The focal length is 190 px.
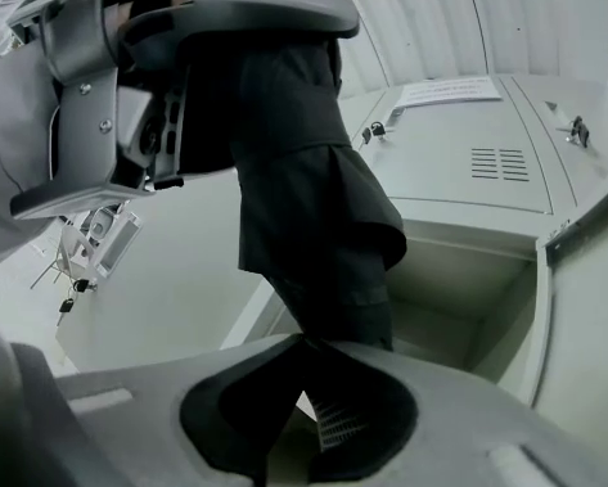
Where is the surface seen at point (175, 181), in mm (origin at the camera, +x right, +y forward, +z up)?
(-81, 107, 38)

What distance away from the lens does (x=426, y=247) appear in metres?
0.22

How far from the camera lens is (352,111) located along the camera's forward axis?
1.407 ft

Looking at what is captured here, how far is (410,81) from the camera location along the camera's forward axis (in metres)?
1.05

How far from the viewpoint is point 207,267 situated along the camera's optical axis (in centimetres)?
23.9

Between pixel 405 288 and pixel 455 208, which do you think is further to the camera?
pixel 405 288

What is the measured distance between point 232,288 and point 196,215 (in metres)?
0.12

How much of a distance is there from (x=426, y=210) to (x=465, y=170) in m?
0.08

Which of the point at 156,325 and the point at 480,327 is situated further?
the point at 480,327

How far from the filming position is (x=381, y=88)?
1.21m

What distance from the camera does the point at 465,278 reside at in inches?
9.40

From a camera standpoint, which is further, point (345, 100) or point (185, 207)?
point (345, 100)

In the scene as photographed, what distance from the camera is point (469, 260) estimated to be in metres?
0.20

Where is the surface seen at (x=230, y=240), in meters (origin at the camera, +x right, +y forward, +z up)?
(-0.099, 0.253, 0.003)

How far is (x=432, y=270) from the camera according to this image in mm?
268

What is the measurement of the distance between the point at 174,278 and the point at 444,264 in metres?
0.37

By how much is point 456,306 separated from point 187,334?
1.613ft
